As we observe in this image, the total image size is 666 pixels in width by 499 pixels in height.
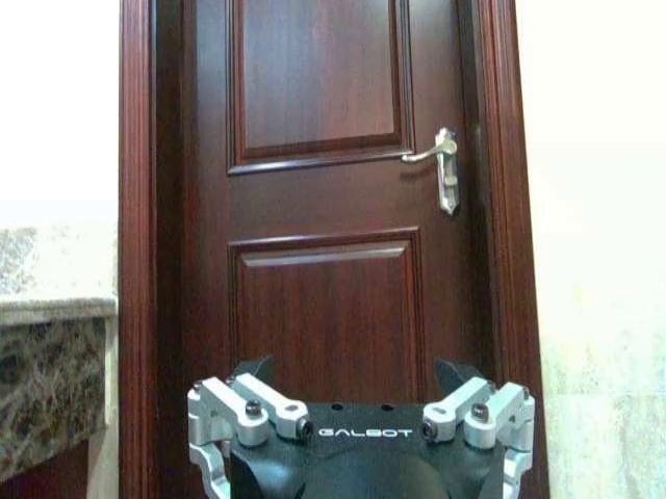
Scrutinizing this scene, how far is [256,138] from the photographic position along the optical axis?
818mm

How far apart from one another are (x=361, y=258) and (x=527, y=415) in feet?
2.064

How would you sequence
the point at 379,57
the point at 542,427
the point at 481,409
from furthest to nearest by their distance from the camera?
1. the point at 379,57
2. the point at 542,427
3. the point at 481,409

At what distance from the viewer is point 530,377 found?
2.004 feet

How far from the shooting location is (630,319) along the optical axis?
0.621 metres

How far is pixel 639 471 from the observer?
603 mm

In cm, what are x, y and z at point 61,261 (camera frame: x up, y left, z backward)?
(-1.2, 61.0, -73.4)

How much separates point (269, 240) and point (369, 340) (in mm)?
294

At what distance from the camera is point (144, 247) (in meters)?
0.709

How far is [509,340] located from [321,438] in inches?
23.34

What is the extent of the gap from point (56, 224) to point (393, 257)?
2.508 ft

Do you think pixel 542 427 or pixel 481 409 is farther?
pixel 542 427

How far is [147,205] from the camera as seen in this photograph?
0.716 metres

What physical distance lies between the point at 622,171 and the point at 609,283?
164mm

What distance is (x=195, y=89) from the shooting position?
837 mm

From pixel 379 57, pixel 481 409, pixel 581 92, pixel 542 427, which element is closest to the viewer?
pixel 481 409

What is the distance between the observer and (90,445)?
2.273 ft

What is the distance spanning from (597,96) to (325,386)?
71.3 centimetres

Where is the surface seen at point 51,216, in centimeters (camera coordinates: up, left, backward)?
(6.4, 65.5, -75.9)

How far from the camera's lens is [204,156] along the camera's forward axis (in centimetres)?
82.5

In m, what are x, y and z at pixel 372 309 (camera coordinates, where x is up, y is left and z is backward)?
(-0.094, -0.075, -0.768)

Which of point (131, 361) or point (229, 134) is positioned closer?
point (131, 361)

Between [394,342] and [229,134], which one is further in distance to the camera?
[229,134]
